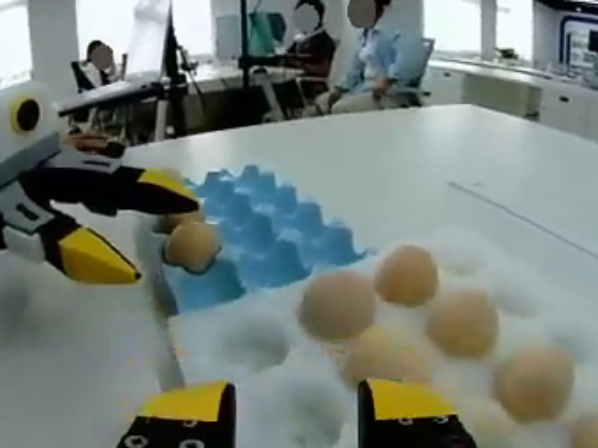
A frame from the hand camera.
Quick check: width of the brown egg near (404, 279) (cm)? I'd estimate 3.6 cm.
